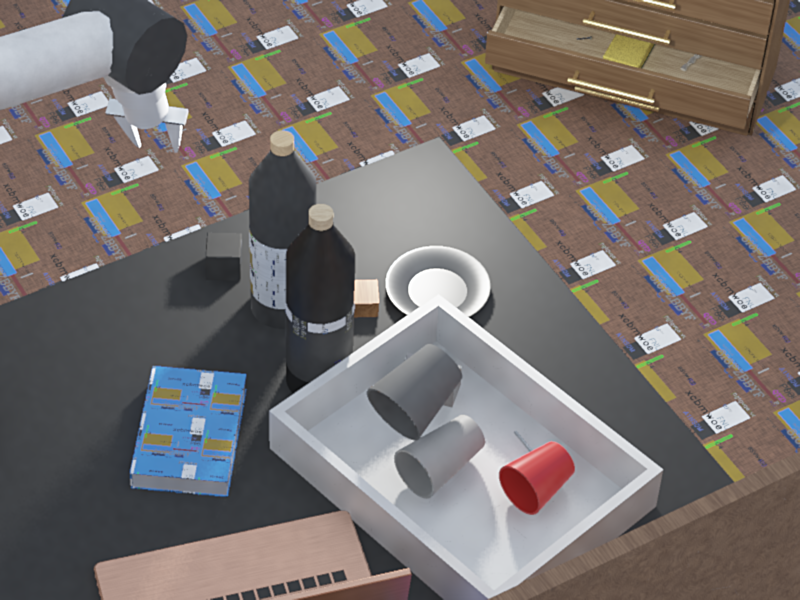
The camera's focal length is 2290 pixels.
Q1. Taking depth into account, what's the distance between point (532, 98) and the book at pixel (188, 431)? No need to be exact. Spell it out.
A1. Six feet.

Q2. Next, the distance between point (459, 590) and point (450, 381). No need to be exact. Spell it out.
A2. One foot.

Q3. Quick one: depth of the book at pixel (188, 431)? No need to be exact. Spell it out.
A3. Ten feet.

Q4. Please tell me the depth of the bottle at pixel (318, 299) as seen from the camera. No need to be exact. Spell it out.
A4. Nine feet.

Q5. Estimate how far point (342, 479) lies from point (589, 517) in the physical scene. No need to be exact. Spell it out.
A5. One foot.

